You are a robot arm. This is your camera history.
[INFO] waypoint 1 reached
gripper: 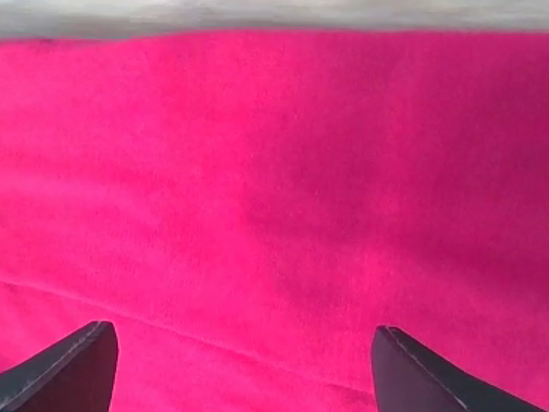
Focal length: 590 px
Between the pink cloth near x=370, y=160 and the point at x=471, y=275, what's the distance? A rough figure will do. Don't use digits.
Four centimetres.

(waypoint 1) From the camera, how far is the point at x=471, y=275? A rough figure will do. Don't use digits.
Seventeen centimetres.

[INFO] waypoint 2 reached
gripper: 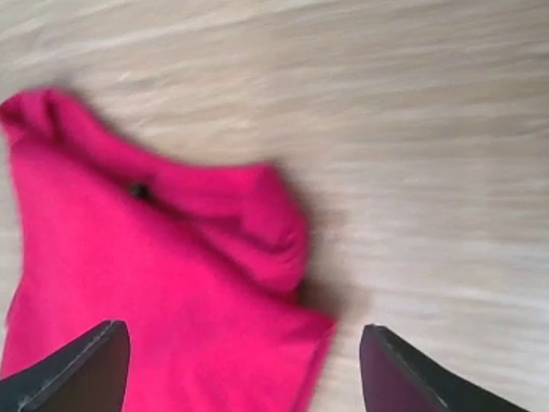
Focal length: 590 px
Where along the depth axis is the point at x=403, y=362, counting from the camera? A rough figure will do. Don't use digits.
Eleven centimetres.

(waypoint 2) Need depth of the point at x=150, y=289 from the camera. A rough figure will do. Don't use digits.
Twenty-nine centimetres.

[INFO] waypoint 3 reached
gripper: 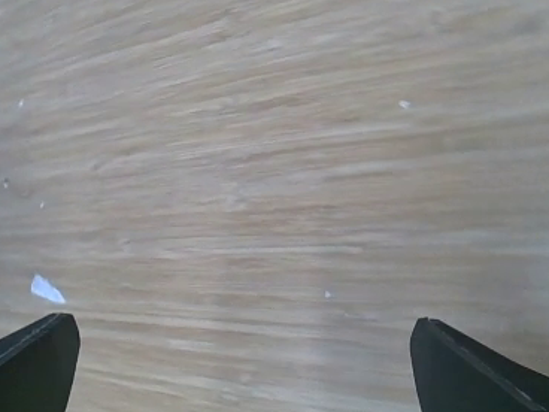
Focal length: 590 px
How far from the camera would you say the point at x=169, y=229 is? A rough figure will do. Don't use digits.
Thirty centimetres.

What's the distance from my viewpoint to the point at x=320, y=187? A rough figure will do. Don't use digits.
Twenty-five centimetres.

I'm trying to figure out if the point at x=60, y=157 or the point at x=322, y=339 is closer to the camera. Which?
The point at x=322, y=339.

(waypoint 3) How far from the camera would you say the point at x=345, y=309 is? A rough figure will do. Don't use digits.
Twenty-four centimetres.

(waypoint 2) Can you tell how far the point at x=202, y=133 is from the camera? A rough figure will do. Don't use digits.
Twenty-seven centimetres.

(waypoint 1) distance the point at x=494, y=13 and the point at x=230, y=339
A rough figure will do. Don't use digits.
Thirteen centimetres.

